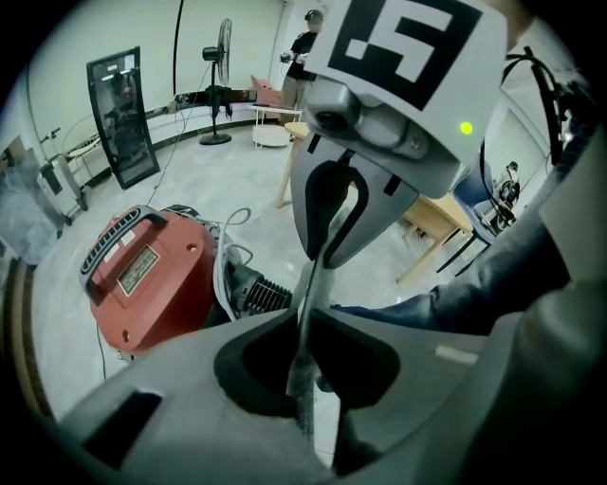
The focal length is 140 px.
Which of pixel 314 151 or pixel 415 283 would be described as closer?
pixel 314 151

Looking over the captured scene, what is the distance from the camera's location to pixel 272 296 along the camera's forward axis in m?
0.173

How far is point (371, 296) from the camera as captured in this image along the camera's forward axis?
0.641 metres

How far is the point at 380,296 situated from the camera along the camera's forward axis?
649 millimetres

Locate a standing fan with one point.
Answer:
[223, 57]

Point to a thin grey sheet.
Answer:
(304, 379)

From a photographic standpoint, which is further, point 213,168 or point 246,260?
point 213,168

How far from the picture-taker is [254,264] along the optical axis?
0.628 metres

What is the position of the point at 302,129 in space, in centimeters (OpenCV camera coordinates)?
(-0.7, -50.0, 56.2)

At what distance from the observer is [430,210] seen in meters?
0.428

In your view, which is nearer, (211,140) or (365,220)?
(365,220)

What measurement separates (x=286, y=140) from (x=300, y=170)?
1.819 meters

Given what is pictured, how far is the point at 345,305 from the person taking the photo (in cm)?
59.3

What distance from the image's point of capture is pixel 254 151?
139.8 cm

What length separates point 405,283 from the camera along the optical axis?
2.380 feet

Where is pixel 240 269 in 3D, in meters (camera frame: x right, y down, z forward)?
(-0.087, 0.043, 0.186)

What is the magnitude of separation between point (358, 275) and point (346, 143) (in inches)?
28.15

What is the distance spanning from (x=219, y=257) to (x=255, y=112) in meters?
3.166

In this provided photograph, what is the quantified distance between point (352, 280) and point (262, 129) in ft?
5.788

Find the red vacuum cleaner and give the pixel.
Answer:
[142,276]

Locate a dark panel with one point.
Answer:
[122,117]
